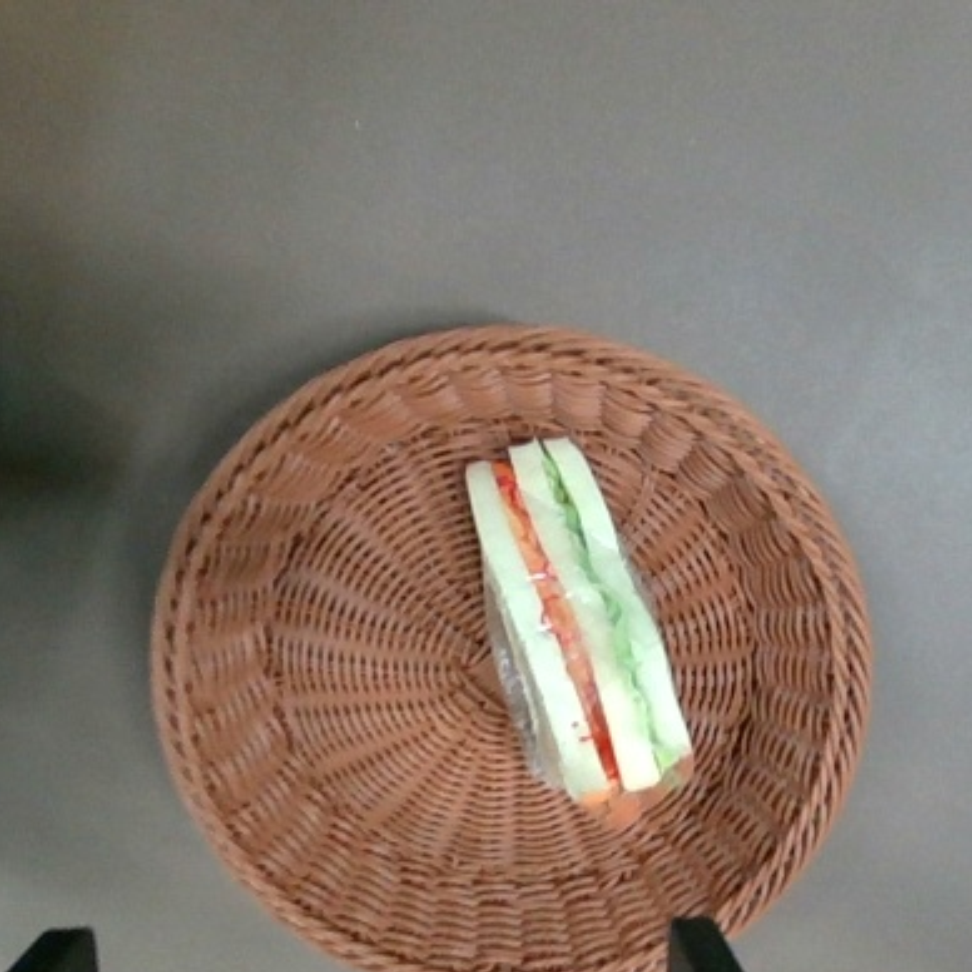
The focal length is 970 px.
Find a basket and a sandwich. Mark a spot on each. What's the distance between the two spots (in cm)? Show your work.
Basket: at (336, 750), depth ~ 45.7 cm
Sandwich: at (572, 622), depth ~ 35.1 cm
Gap in the image plane ~ 12.1 cm
Depth gap = 45.7 - 35.1 = 10.6 cm
Distance = sqrt(gap in the image plane**2 + depth gap**2) = sqrt(12.1**2 + 10.6**2) = 16.1 cm
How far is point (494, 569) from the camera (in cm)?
36.5
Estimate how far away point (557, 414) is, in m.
0.40
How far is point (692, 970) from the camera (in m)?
0.13
